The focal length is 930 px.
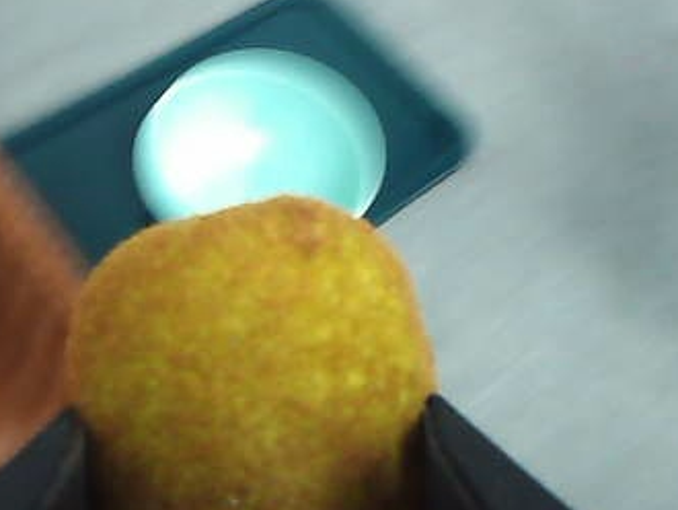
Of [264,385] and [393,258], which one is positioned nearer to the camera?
[264,385]

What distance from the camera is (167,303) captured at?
4.30 inches

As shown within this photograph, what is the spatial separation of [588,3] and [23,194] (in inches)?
16.07

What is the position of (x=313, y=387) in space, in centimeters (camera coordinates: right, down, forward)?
(-0.3, 1.5, 10.5)

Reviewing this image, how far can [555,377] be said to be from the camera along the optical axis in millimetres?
517

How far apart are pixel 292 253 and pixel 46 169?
0.421m

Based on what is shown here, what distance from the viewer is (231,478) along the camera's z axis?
0.336 ft

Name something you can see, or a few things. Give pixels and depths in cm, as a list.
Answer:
- golden oval fruit (255, 432): 10.3 cm
- bowl (259, 132): 52.8 cm

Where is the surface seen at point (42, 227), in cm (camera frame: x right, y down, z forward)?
(-13.7, -1.3, 42.3)

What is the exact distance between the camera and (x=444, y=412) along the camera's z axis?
120 millimetres

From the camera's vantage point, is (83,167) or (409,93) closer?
(83,167)

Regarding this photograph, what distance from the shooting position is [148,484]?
105mm

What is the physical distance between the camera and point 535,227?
560 mm

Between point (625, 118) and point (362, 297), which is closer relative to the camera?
point (362, 297)

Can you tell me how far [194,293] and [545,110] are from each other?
1.727 ft

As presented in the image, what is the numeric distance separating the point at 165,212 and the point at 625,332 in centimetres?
26.4

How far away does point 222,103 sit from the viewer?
0.510 meters

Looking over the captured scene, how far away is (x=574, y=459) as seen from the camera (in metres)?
0.497
